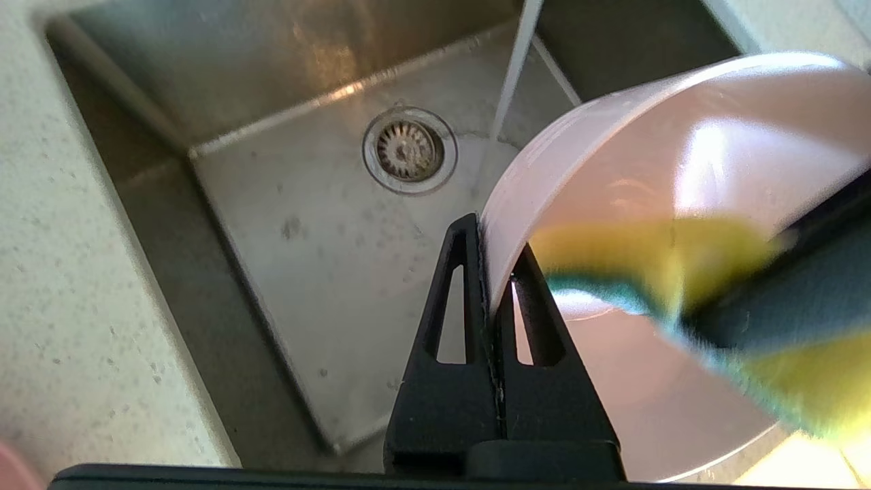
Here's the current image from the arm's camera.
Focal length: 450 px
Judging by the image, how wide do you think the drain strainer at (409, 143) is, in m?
0.113 metres

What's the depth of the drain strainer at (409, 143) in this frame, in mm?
541 millimetres

